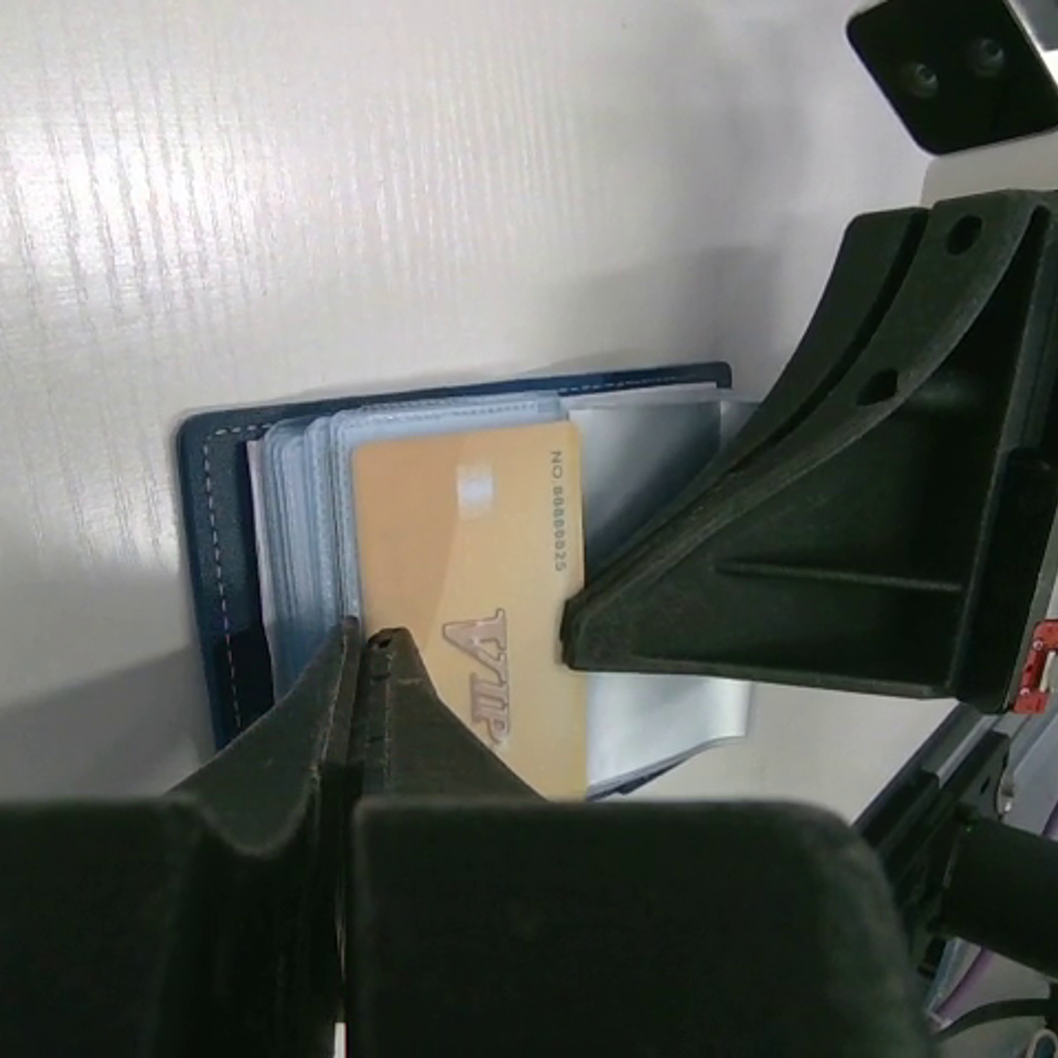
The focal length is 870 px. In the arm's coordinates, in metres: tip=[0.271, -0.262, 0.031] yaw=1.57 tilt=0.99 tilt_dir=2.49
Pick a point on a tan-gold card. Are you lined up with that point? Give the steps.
Tan-gold card: pixel (466, 516)
Spot straight below the gripper: (322, 630)
Error right in the picture ~ 0.020 m
Error up in the picture ~ 0.021 m
Picture right, in the arm's axes = (cos(yaw), sin(yaw)) = (cos(1.57), sin(1.57)) = (0.001, 1.000)
Picture up, in the arm's axes = (-sin(yaw), cos(yaw)) = (-1.000, 0.001)
Move = error right * picture right + error up * picture up = 0.020 * (0.001, 1.000) + 0.021 * (-1.000, 0.001) = (-0.021, 0.020) m
Goal = tip + move = (0.271, -0.262) + (-0.021, 0.020) = (0.250, -0.242) m
Length of the move = sqrt((-0.021)**2 + 0.020**2) = 0.029 m
Lined up (within 0.02 m)? 0.029 >= 0.02, so no
